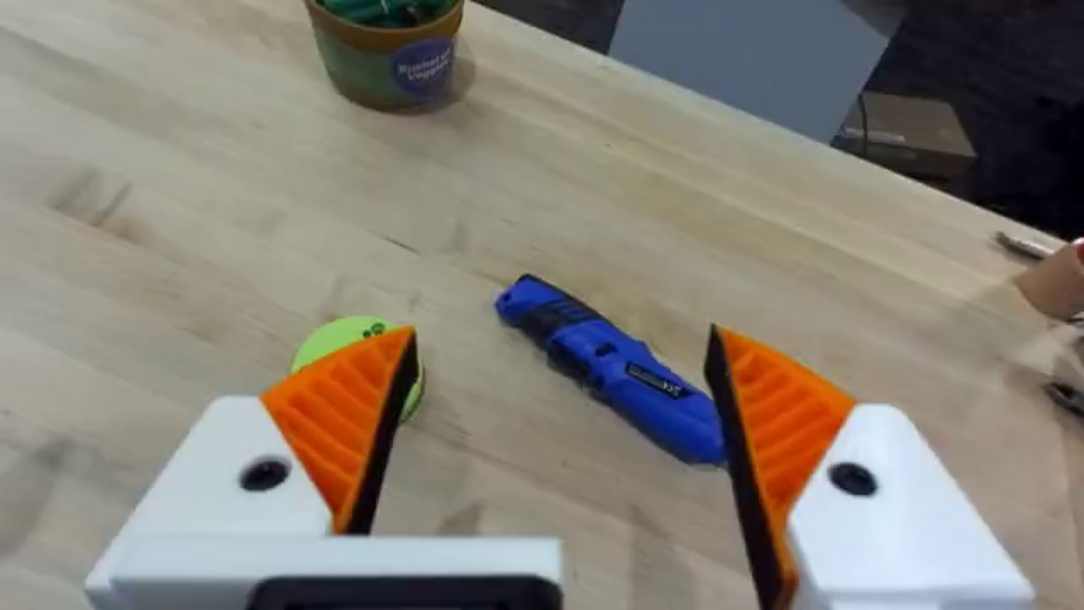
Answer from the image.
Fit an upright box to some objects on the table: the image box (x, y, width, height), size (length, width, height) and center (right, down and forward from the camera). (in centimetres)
- blue utility knife: [495, 274, 230, 190], [19.6, 4.6, 4.5], [5.2, 5.2, 46.8] cm

